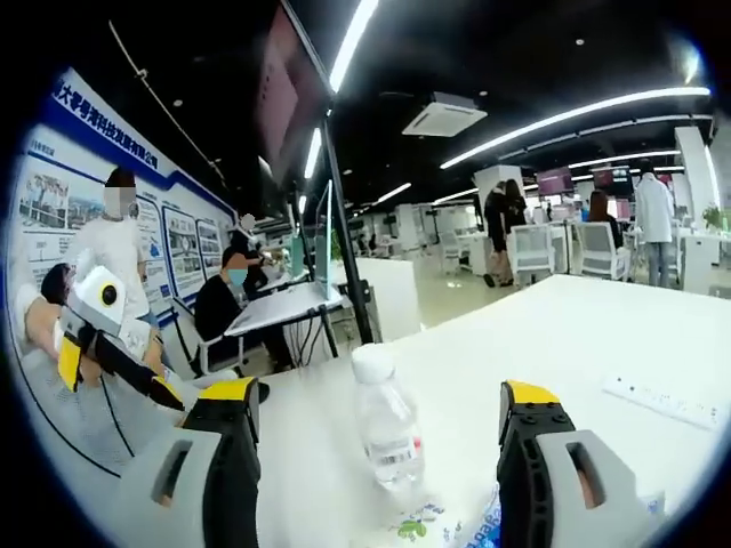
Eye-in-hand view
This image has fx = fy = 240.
### So which is further, the surface at (468,335) or the surface at (383,469)?
surface at (468,335)

### Find which of the surface at (524,272) and the surface at (221,208) lies farther from the camera.
surface at (221,208)

### Find the depth of the surface at (487,103). I need it in metres.
2.46

### Range to the surface at (521,148), in metres?
3.98

